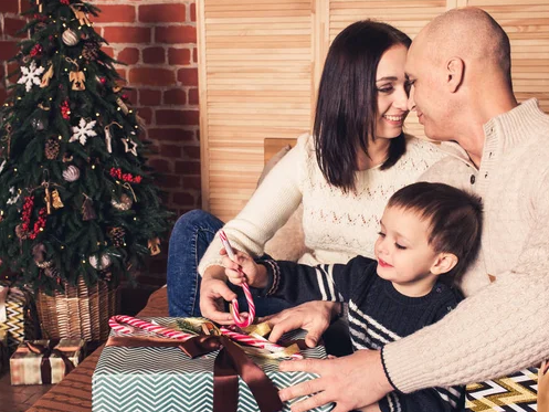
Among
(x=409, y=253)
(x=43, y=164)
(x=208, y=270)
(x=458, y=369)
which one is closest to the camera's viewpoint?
(x=458, y=369)

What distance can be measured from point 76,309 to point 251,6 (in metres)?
1.64

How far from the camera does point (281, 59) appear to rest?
9.83 feet

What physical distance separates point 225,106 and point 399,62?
156 centimetres

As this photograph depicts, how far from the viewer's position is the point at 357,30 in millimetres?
1739

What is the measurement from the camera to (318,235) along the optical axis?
6.03ft

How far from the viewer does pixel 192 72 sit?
10.5 feet

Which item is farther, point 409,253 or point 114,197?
point 114,197

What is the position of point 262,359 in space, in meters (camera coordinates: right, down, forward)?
(-0.02, 0.29, 1.17)

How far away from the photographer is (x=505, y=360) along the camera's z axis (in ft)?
3.30

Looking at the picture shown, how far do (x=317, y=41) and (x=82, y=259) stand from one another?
149 centimetres

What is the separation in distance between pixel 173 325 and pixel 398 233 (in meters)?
0.53

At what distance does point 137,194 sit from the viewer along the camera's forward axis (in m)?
2.65

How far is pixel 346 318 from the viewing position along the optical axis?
1.56 meters

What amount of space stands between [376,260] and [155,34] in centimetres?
215

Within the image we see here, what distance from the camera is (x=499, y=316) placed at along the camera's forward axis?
1.01m

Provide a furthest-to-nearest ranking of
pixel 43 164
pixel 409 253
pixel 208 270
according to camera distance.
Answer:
1. pixel 43 164
2. pixel 208 270
3. pixel 409 253

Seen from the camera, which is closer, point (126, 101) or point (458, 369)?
point (458, 369)

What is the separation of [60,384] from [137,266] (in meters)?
0.99

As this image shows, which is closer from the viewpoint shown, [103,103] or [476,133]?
[476,133]

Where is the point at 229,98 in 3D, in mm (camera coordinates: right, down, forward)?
(-230, -544, 3088)

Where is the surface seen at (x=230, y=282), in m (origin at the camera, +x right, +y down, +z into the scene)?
(-0.12, 0.21, 1.65)

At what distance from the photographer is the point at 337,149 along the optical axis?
1.76 metres
